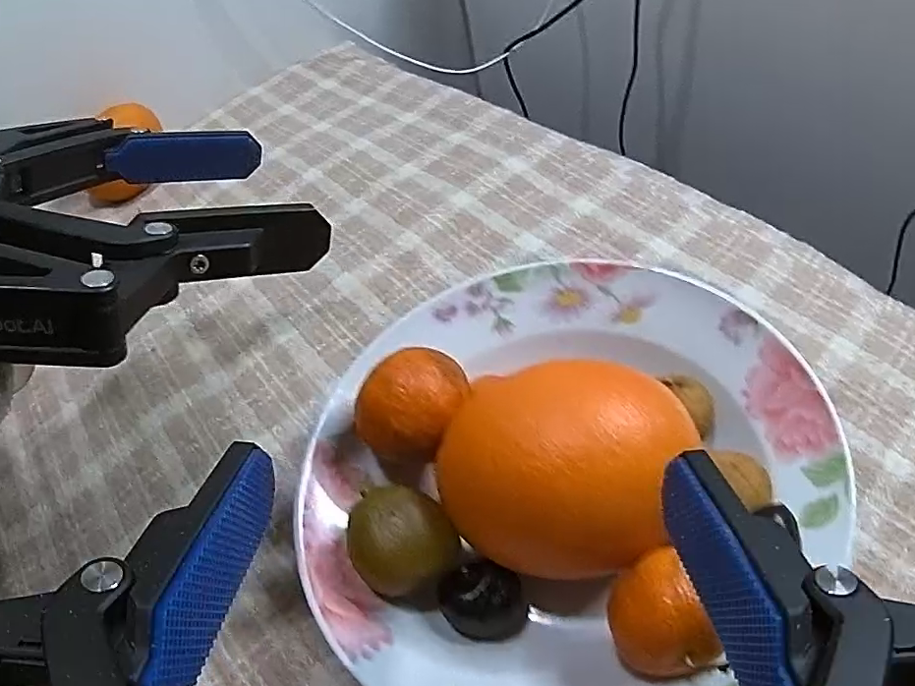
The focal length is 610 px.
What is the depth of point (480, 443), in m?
0.16
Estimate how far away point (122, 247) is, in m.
0.12
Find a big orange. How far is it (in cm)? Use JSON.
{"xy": [562, 466], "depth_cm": 14.5}
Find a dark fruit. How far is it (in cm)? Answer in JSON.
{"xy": [480, 600], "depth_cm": 16.0}
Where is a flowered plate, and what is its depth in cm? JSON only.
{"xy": [783, 402], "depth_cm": 18.3}
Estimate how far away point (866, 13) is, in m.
0.28
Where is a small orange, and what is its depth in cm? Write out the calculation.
Pixel: (411, 402)
Opposite edges: (378, 457), (436, 349)
Apparent size = sqrt((436 - 378)**2 + (457 - 349)**2) = 123 px
Real size ~ 3.9 cm
Depth = focal length * real size / apparent size = 610 * 3.9 / 123 = 19.3 cm
